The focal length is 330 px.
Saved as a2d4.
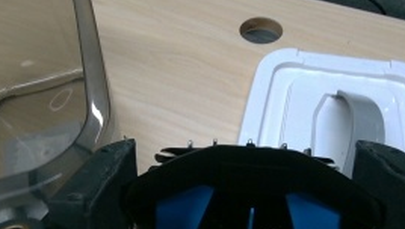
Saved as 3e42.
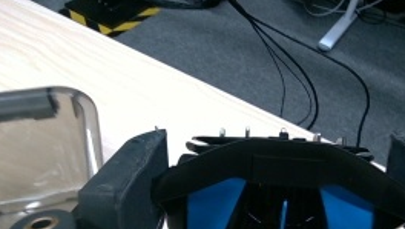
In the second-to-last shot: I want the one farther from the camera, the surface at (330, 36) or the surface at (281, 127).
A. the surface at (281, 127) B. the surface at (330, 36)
B
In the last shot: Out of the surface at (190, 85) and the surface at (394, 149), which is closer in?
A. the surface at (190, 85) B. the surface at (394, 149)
B
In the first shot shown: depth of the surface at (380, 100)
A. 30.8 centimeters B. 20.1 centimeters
A
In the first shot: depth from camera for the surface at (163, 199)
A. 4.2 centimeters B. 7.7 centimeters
B
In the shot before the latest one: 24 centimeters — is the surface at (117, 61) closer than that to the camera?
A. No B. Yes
A
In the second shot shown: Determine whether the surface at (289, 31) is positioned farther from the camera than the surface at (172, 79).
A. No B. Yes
B
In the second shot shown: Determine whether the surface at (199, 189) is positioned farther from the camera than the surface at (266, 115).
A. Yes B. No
B
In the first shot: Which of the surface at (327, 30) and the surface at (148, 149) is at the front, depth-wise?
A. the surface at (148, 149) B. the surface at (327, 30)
A
